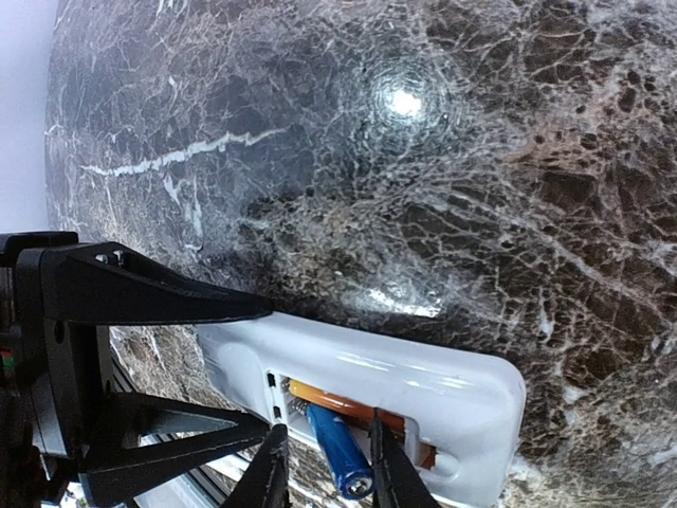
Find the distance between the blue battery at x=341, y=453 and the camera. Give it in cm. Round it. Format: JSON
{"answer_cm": 9}
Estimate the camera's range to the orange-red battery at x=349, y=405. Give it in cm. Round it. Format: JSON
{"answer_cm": 10}
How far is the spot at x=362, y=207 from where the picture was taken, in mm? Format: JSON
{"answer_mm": 106}
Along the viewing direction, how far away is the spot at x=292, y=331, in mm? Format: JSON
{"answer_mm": 112}
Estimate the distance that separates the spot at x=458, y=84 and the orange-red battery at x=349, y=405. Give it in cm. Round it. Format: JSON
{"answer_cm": 9}
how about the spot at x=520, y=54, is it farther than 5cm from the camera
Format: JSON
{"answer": true}
